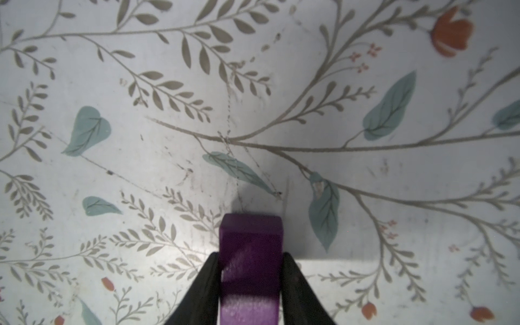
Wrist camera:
| horizontal and vertical fingertip correction for the purple block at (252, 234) (centimeters; count right and down as positive) | -0.1, -2.4 |
